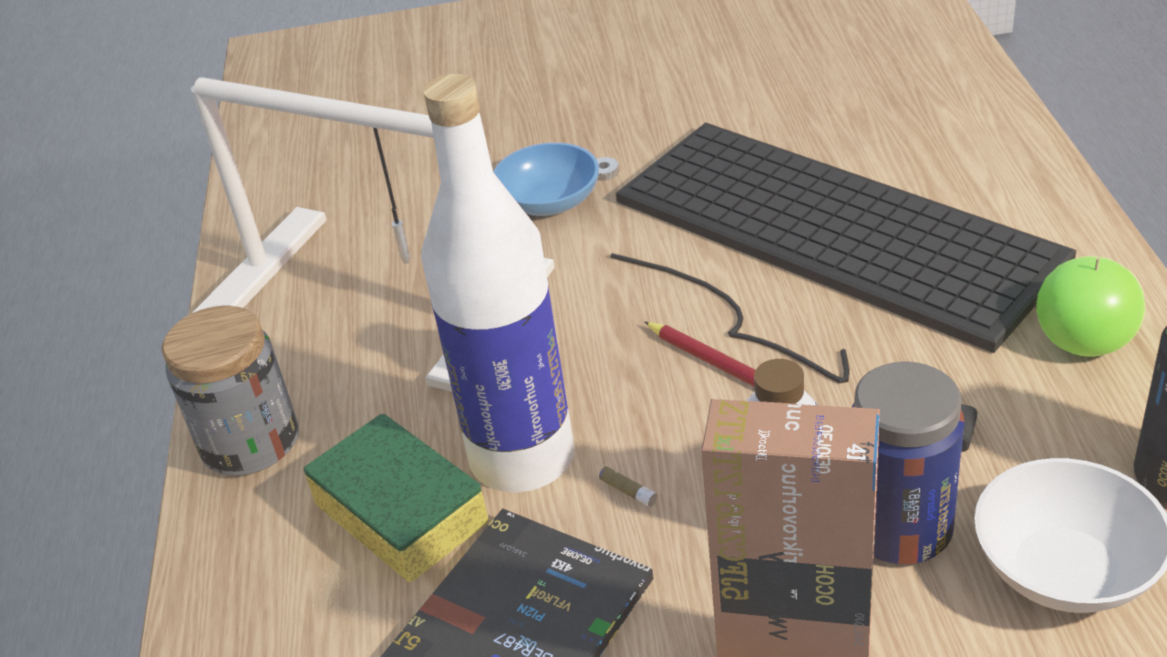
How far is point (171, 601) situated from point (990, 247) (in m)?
0.660

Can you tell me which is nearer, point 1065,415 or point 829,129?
point 1065,415

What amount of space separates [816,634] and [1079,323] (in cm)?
33.7

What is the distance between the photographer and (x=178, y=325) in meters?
0.972

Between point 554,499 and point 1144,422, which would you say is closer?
point 1144,422

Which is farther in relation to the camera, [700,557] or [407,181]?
[407,181]

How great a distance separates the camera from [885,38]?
1371mm

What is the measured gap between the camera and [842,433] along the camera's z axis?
0.689 m

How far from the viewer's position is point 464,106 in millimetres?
790

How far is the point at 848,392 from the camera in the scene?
3.281ft

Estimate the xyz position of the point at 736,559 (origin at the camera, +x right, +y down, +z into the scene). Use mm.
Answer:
(82, 124, 742)

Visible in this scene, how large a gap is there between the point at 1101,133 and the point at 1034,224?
50.13 inches

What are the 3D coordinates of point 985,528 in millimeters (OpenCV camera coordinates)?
(248, 124, 856)

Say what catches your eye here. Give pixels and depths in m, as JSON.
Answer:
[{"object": "box", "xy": [790, 526], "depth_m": 0.716}, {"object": "sponge", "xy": [397, 495], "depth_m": 0.919}]

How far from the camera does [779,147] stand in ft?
4.092

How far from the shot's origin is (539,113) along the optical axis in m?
1.336

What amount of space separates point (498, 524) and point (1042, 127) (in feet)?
2.075

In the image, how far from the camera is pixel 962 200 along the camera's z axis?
3.800ft
